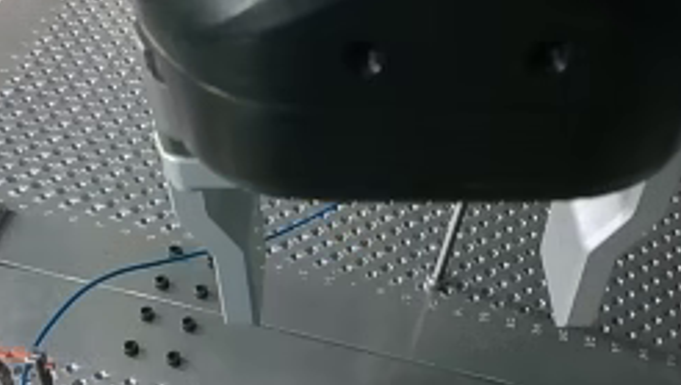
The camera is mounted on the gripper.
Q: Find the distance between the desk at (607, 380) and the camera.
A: The camera is 59.5 centimeters from the desk at (607, 380).
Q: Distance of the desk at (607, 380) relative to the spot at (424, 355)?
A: About 13.3 centimeters.
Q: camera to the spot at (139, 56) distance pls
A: I'd say 78.7 centimeters.
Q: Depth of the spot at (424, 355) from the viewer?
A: It's 59.3 centimeters away.
